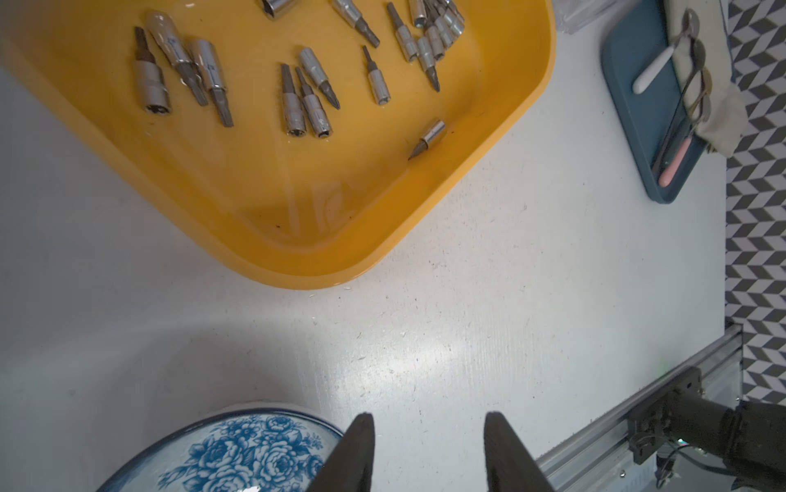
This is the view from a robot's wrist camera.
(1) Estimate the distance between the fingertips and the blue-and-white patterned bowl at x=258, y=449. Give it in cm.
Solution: Distance is 11.8 cm.
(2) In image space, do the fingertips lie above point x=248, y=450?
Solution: Yes.
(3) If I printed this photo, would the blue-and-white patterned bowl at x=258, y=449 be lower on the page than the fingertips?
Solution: Yes.
